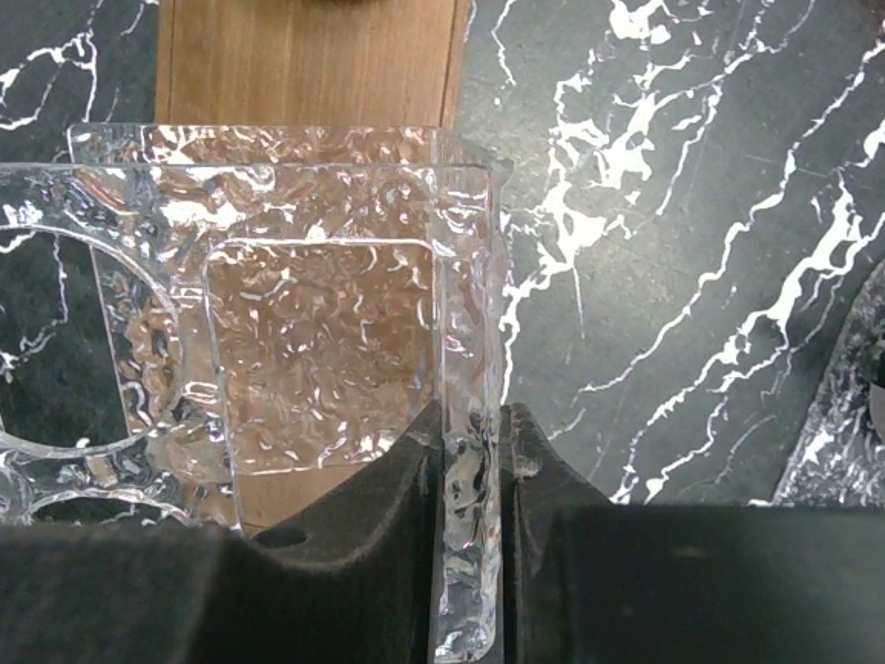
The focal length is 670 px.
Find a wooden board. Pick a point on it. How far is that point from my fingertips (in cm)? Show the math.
Where the fingertips would meet: pixel (473, 418), depth ≈ 14.9 cm
Wooden board: pixel (279, 57), depth ≈ 22.4 cm
Ahead = object depth - fingertip depth = 22.4 - 14.9 = 7.5 cm
Right of the fingertips ≈ -7.0 cm
Down from the fingertips ≈ -11.3 cm
Straight-line distance = sqrt(ahead^2 + right^2 + down^2) = sqrt(7.5^2 + (-7.0)^2 + (-11.3)^2) = 15.3 cm
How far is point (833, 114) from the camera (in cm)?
27.7
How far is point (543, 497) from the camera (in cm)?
8.8
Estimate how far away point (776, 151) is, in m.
0.278
